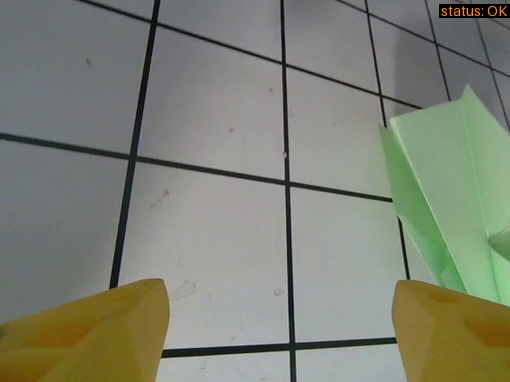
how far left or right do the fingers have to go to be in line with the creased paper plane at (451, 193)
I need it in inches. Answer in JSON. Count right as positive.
{"right_in": 4.7}

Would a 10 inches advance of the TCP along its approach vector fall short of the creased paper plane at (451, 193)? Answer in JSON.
{"result": false}

